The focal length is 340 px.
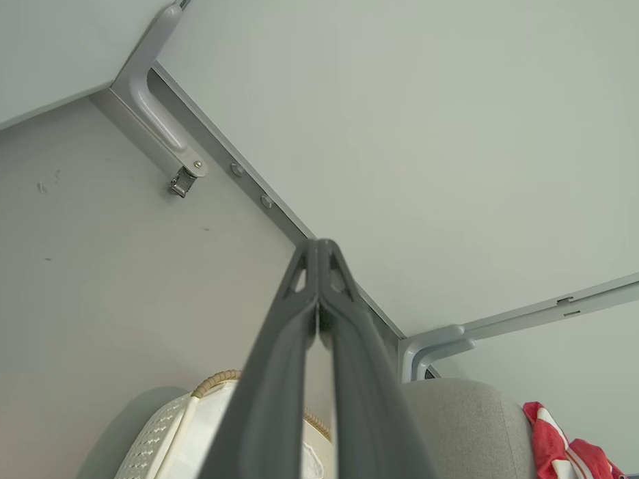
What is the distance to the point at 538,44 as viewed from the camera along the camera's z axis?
45.4 centimetres

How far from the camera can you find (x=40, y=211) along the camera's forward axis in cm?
38.9

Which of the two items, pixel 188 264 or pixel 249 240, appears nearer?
pixel 188 264

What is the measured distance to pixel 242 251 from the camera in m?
0.642

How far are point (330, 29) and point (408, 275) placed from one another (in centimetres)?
52.0

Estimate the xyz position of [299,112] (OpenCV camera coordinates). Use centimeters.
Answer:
(-3.4, -22.2, 57.6)

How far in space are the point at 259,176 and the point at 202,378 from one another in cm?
38.6

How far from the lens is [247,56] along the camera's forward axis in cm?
52.9

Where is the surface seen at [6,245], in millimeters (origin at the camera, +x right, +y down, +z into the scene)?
(-350, 7, 350)

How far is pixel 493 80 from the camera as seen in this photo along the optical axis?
494 mm

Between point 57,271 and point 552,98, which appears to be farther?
point 552,98

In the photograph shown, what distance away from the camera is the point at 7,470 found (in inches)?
11.44

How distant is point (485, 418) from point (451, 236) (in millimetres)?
329

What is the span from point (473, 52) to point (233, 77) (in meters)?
0.377

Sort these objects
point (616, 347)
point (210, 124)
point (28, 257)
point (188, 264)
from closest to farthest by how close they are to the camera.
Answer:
point (28, 257) → point (188, 264) → point (210, 124) → point (616, 347)

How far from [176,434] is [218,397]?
79mm

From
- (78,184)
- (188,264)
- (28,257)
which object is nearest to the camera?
(28,257)

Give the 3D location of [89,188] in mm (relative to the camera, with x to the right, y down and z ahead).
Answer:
(-320, -72, 448)

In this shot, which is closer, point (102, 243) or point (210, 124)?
point (102, 243)

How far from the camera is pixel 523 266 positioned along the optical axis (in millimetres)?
706

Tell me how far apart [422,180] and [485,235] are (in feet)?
0.593

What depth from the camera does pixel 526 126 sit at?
1.734ft

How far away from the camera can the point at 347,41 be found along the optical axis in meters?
0.492
